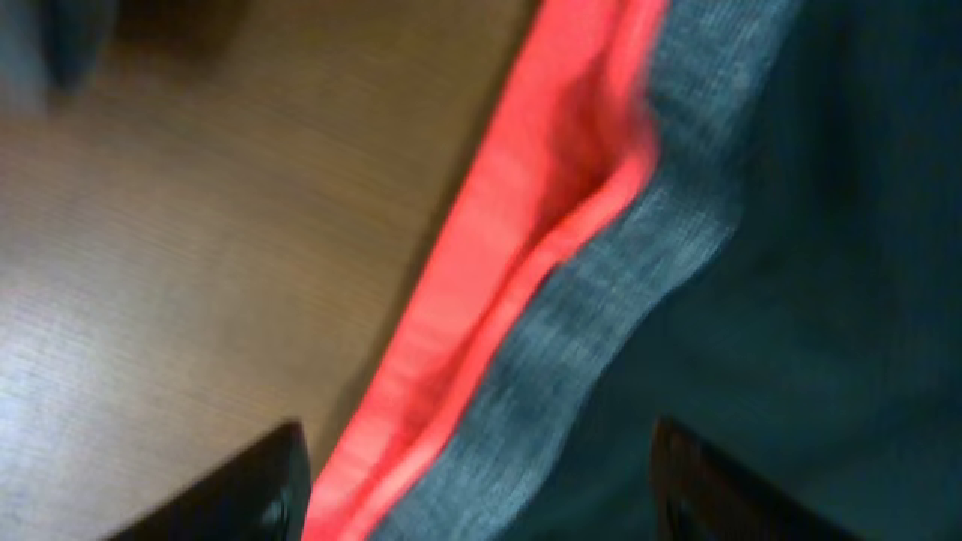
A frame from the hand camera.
In image terms, is the waistband located at column 617, row 331 left of the end effector? (Y/N)
Answer:
N
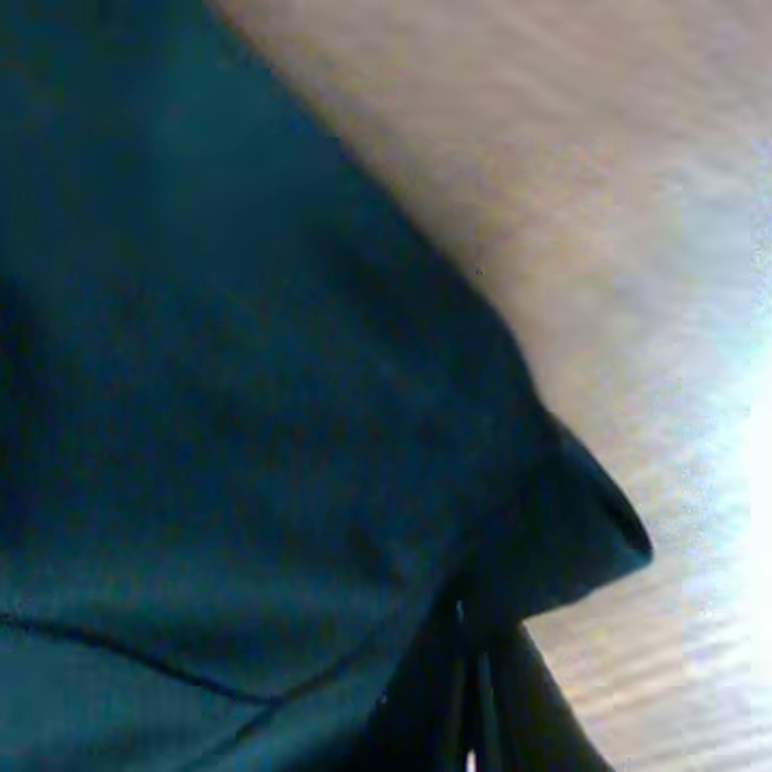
In image terms, is the dark cuff located at column 565, row 526 left of the end effector? (Y/N)
Answer:
N
